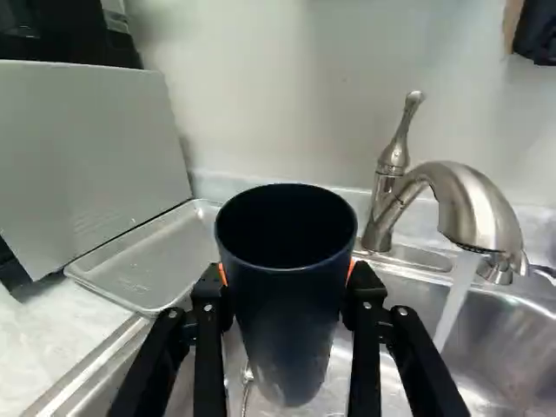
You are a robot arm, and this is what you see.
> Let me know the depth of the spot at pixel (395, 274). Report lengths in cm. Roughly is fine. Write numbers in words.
thirty-six centimetres
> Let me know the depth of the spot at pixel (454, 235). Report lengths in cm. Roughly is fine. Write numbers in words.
fifteen centimetres
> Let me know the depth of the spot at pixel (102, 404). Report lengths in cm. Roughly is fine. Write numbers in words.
twenty-two centimetres
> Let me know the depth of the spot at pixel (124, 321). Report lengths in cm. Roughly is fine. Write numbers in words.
twenty-eight centimetres
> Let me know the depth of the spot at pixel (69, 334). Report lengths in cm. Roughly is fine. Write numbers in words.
twenty-six centimetres
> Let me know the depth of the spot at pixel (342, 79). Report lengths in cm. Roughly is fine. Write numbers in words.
thirty-nine centimetres
